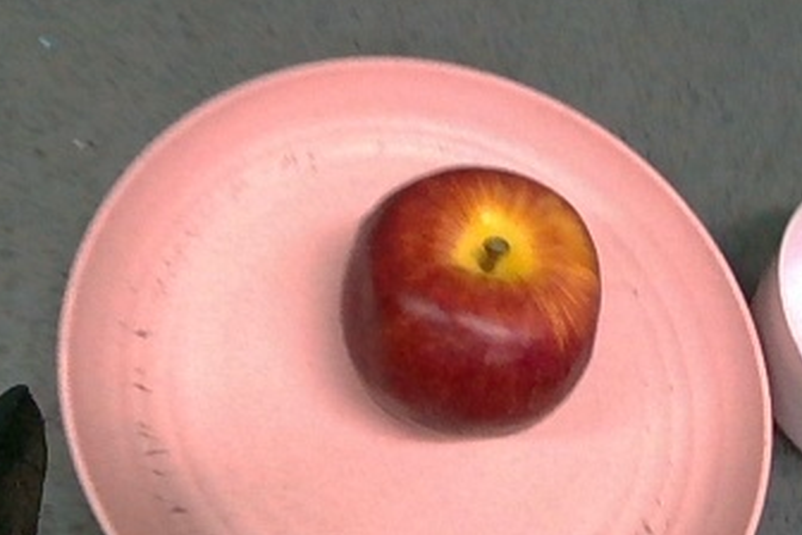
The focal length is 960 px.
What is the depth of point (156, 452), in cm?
29.2
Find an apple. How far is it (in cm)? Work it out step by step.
Pixel: (473, 287)
Edges: (471, 165), (471, 431)
Size in pixels = 431 - 165 = 266 px
Real size ≈ 7.7 cm
Depth = focal length × real size / size in pixels = 960 × 7.7 / 266 = 27.8 cm
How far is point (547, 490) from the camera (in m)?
0.31
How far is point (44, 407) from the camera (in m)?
0.30
